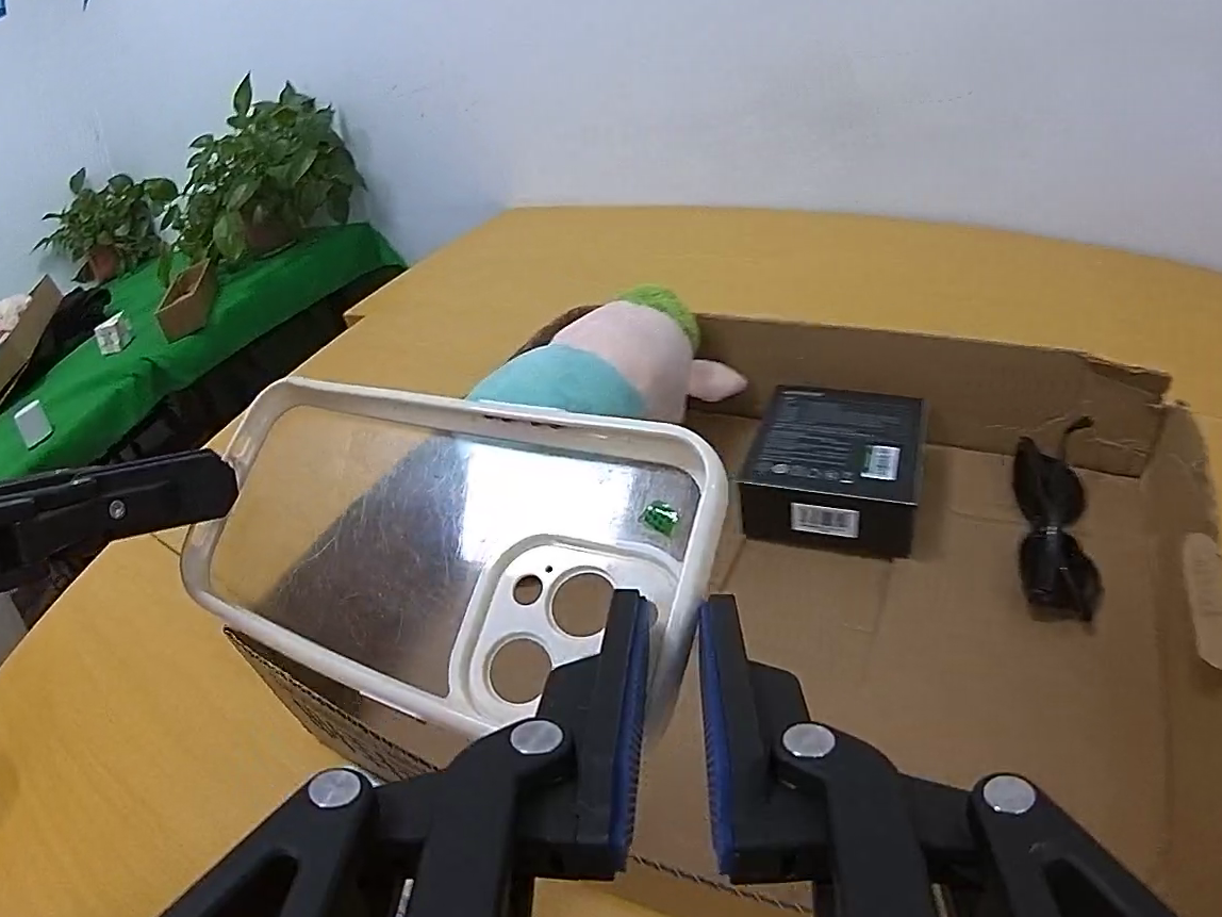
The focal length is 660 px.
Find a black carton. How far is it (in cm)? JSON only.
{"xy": [831, 482], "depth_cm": 34.9}
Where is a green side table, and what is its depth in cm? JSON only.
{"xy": [168, 340], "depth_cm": 84.4}
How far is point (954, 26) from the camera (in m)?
0.651
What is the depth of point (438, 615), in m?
0.145
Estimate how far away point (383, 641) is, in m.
0.143
